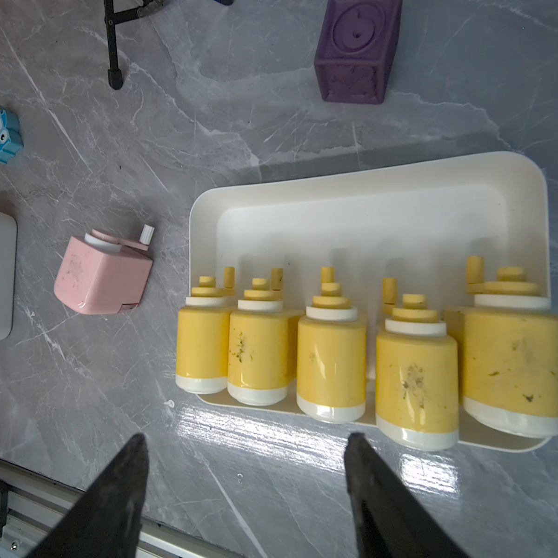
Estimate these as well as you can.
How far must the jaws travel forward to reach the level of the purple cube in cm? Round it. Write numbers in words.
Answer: Twenty-three centimetres
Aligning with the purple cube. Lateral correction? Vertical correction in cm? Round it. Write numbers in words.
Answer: Eight centimetres to the right and fourteen centimetres up
